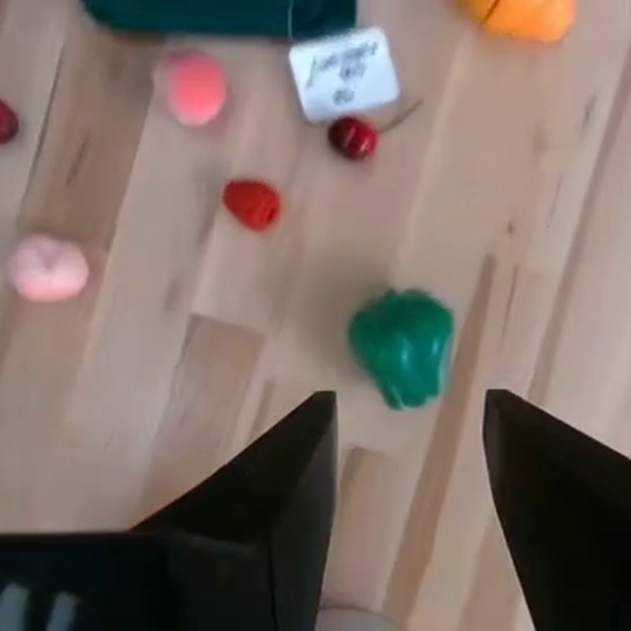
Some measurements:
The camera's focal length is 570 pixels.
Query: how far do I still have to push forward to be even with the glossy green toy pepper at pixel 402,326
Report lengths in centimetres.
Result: 13.5 centimetres
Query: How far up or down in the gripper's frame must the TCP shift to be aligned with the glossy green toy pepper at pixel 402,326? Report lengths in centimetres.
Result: 3.6 centimetres down
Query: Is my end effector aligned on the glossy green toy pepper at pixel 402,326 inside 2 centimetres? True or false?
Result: false
